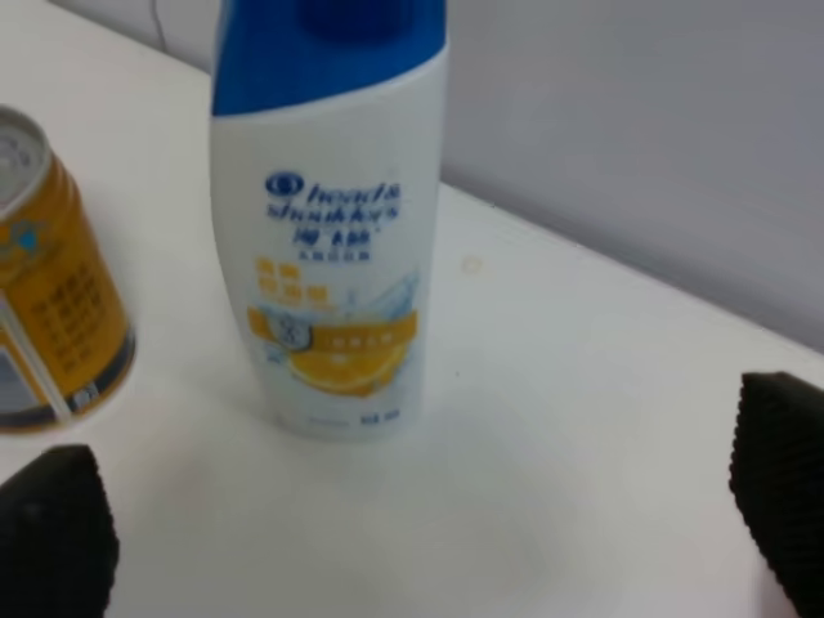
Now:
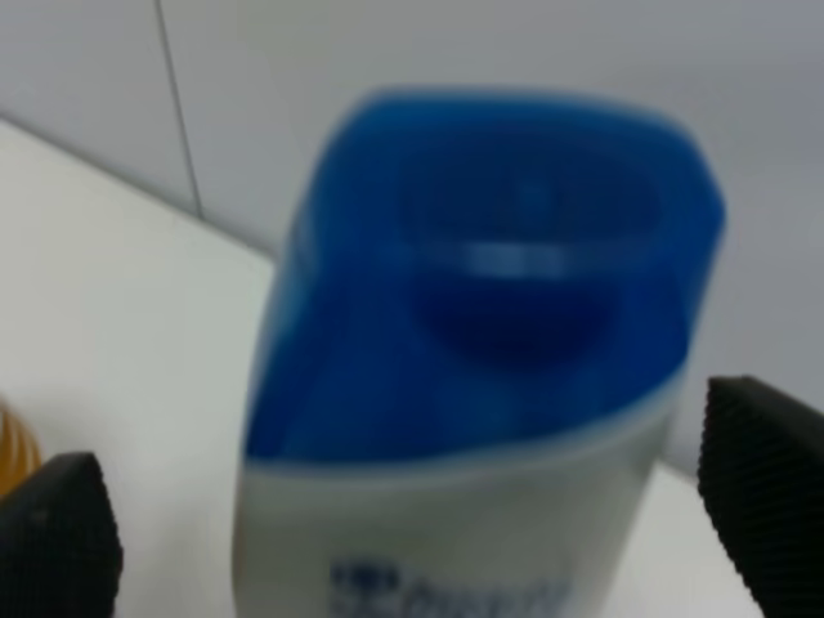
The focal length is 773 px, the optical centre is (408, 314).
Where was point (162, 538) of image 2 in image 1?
[152, 296]
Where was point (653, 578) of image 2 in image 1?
[513, 308]
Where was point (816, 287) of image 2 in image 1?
[622, 83]
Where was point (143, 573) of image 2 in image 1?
[141, 318]
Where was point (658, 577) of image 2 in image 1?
[517, 307]
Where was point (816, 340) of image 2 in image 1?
[627, 126]
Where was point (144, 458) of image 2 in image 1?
[132, 244]
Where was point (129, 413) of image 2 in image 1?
[115, 213]
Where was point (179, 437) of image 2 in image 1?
[157, 228]
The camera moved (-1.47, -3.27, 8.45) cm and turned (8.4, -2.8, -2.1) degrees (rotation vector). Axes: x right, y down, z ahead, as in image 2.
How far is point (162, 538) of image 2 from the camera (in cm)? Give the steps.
Match in image 1: (152, 296)
Lens distortion: small
With the camera's turn undone = (152, 296) rotated by (-8.4, 2.8, 2.1) degrees = (191, 401)
Disparity in y = 401 - 538 = -137 px
Pixels from centre = 401 - 314 = 87 px
Depth = (focal length * move down - pixels from centre * move ahead) / disparity = (773 * (-3.27) - 87 * 8.45) / (-137) = (-2527.71 - 735.15) / (-137) = -3262.86 / (-137) = 23.8 cm
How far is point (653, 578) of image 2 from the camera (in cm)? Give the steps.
Match in image 1: (513, 308)
Lens distortion: small
With the camera's turn undone = (513, 308) rotated by (-8.4, 2.8, 2.1) degrees = (551, 427)
Disparity in y = 427 - 578 = -151 px
Pixels from centre = 427 - 314 = 113 px
Depth = (focal length * move down - pixels from centre * move ahead) / disparity = (773 * (-3.27) - 113 * 8.45) / (-151) = (-2527.71 - 954.85) / (-151) = -3482.56 / (-151) = 23.1 cm
